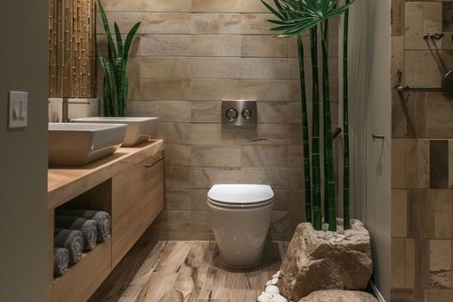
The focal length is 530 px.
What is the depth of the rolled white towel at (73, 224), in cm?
237.7
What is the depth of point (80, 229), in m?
2.23
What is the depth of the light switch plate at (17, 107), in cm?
147.5
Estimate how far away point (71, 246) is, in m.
2.03
